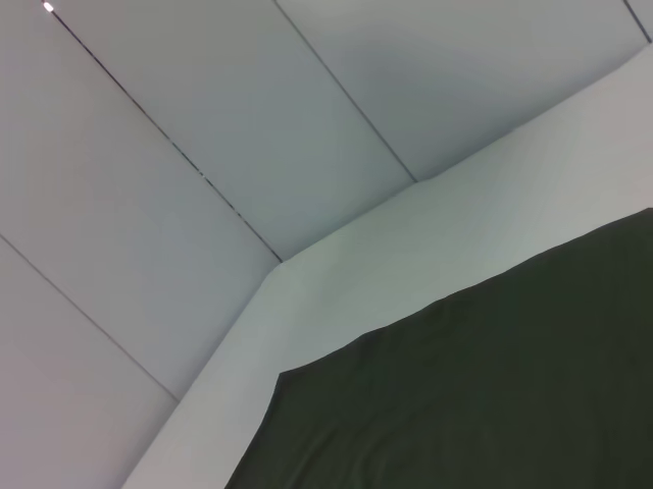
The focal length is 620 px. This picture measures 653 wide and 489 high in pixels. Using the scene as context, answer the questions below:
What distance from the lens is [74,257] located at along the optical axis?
99.2 centimetres

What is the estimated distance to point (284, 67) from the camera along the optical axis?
1002mm

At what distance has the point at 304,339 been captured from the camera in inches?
33.02

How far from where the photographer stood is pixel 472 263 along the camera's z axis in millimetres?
668

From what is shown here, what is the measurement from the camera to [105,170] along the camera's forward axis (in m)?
1.076

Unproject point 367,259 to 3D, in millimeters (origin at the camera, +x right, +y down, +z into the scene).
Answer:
(53, 18, 916)

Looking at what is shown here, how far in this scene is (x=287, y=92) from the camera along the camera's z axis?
1.028 meters

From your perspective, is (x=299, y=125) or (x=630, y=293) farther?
(x=299, y=125)

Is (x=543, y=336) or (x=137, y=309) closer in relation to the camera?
(x=543, y=336)

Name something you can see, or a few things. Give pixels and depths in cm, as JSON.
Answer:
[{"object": "shirt", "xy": [490, 387], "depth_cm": 48.0}]

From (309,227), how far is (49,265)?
1.511 ft

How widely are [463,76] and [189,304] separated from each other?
1.991 ft

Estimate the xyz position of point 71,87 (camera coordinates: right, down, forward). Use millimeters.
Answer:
(-449, -277, 1078)

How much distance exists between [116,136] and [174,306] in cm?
32.2

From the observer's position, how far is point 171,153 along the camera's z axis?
3.879 ft

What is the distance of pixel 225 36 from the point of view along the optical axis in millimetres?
1006

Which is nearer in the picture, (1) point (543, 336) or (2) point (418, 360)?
(1) point (543, 336)

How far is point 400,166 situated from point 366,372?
0.480 m
